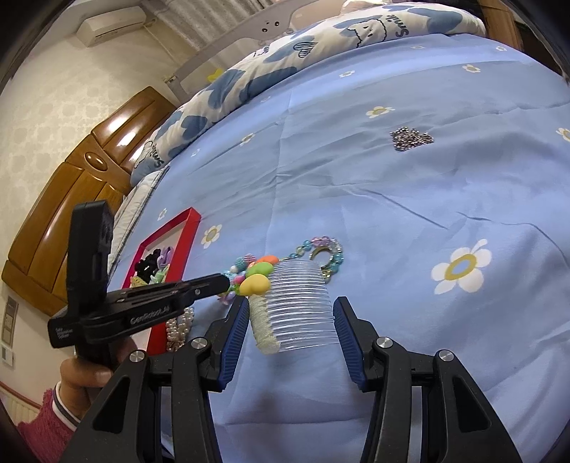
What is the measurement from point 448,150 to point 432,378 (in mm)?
226

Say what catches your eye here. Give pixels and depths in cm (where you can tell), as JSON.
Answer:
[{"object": "folded quilt", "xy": [321, 39]}, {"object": "hair comb", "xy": [297, 303], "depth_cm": 12.6}]

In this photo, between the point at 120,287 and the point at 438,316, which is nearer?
the point at 438,316

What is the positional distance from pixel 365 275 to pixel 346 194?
98 mm

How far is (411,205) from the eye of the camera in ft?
0.562

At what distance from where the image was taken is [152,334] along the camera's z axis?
216mm

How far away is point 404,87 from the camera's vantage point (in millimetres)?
291

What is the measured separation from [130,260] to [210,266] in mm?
436

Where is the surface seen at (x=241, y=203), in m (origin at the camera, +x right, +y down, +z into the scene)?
(-0.075, -0.062, 0.329)

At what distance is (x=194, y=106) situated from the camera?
0.794 metres

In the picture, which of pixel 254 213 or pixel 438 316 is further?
pixel 254 213

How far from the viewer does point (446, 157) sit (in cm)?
17.3

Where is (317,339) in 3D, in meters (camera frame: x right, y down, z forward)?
(0.015, 0.053, 0.114)

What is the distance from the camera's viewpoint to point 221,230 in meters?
0.316

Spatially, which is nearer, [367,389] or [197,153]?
[367,389]

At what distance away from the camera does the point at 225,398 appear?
0.148 m

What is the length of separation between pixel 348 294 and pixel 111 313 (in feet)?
0.565

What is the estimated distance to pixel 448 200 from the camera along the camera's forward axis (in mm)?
151
